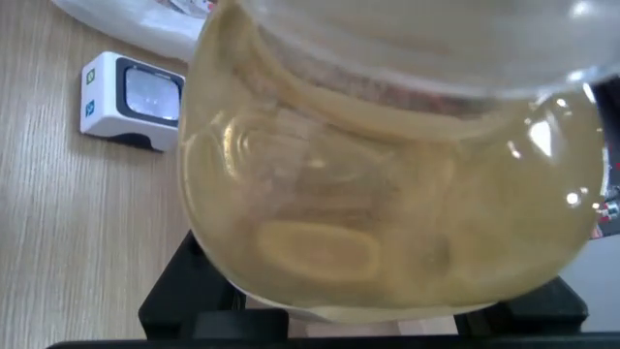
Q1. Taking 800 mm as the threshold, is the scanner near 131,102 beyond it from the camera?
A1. No

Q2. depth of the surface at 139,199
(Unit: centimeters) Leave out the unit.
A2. 41

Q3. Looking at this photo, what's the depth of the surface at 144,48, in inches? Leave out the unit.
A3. 19

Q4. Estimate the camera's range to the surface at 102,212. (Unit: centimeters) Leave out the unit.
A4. 37

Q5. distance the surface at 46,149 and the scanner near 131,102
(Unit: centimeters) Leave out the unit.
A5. 10

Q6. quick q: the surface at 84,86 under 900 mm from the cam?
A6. Yes

